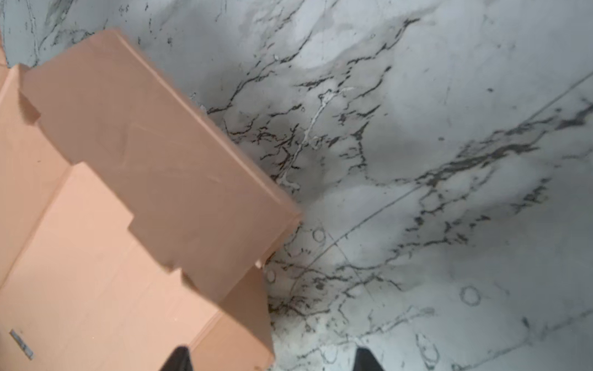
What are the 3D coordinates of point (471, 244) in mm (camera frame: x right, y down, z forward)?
(55, 17, 122)

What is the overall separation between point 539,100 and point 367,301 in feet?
0.27

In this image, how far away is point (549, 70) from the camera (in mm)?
111

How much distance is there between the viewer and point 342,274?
0.474 ft

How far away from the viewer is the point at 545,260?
11.2cm

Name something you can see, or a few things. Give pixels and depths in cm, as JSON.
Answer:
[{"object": "tray", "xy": [79, 299], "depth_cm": 18.4}]

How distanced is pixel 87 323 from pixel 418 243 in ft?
0.54

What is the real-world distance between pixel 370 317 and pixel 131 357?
11.6 cm

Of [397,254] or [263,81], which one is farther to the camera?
[263,81]

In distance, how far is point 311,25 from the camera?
0.501 feet

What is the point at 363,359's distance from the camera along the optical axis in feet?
0.30

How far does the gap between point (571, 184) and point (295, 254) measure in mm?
94

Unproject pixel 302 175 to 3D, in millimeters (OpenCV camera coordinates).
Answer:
(2, -4, 154)

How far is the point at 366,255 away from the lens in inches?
5.49

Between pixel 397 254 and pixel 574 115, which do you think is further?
pixel 397 254

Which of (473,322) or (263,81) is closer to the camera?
(473,322)

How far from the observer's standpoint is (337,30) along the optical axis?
14.7cm

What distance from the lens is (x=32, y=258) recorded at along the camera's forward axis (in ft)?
0.62
